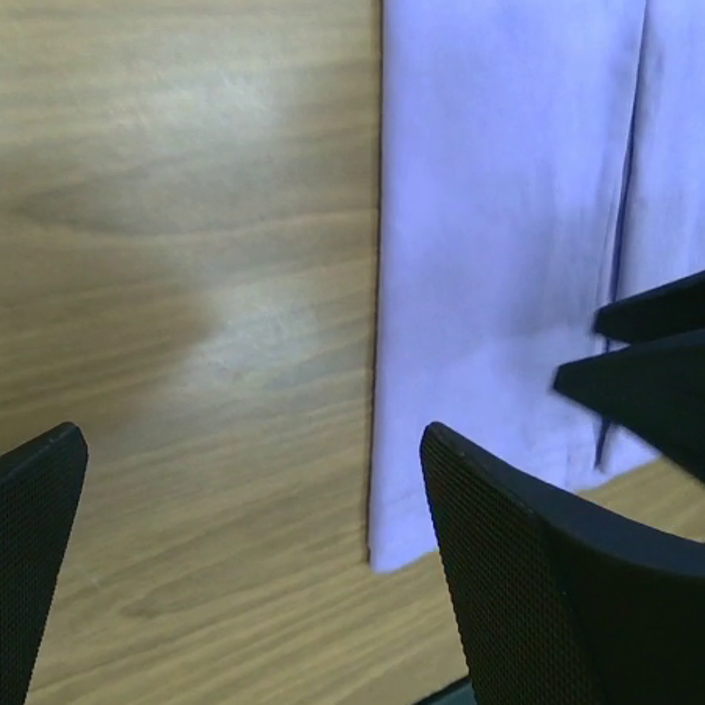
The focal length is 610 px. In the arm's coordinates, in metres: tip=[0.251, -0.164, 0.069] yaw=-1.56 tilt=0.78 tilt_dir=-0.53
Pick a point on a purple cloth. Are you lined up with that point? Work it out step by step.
Purple cloth: pixel (515, 149)
Spot straight below the gripper: (177, 383)
Gap right in the picture: about 0.135 m
Gap up in the picture: about 0.078 m
Picture right, in the arm's axes = (cos(yaw), sin(yaw)) = (cos(-1.56), sin(-1.56)) = (0.011, -1.000)
Picture up, in the arm's axes = (-sin(yaw), cos(yaw)) = (1.000, 0.011)
Move = gap right * picture right + gap up * picture up = 0.135 * (0.011, -1.000) + 0.078 * (1.000, 0.011) = (0.079, -0.134) m
Goal = tip + move = (0.251, -0.164) + (0.079, -0.134) = (0.330, -0.298) m
Length of the move = sqrt(0.079^2 + (-0.134)^2) = 0.156 m
Lined up (within 0.02 m)? 0.156 >= 0.02, so no
